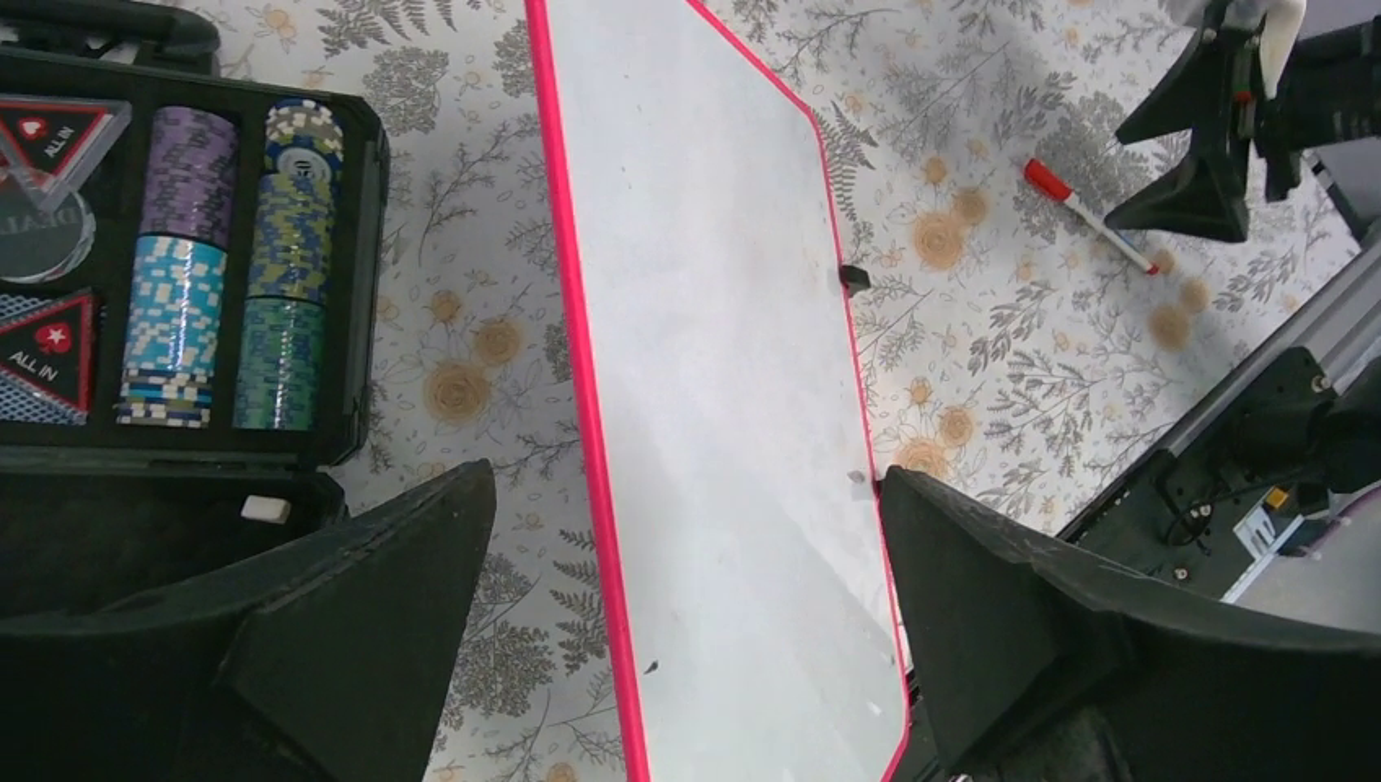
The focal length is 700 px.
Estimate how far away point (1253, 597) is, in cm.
56.8
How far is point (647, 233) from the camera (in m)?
0.258
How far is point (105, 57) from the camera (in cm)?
39.2
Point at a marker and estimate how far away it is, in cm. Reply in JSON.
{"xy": [1047, 183], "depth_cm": 55.4}
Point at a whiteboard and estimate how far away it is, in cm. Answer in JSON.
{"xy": [759, 688], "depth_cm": 28.3}
